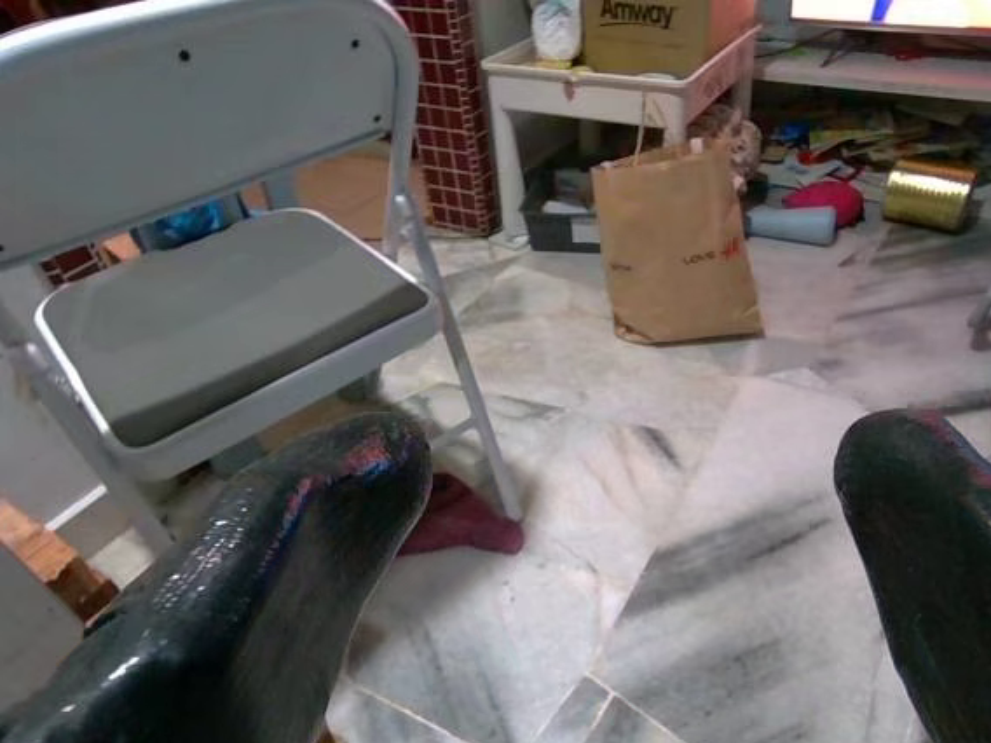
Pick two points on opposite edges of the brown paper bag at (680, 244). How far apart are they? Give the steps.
Physical size ≈ 24.4 cm
Edges: (602, 259), (741, 233)
Apparent size = sqrt((741 - 602)^2 + (259 - 233)^2) = 141 px
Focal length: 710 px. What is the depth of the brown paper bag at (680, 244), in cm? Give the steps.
Distance = focal length * physical size / apparent size = 710 * 24.4 / 141 = 122.9 cm
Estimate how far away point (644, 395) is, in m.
1.203
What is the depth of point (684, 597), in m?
0.912
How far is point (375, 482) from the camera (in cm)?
8.4
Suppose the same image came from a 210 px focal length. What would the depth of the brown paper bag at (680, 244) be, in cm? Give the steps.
Distance = focal length * physical size / apparent size = 210 * 24.4 / 141 = 36.3 cm
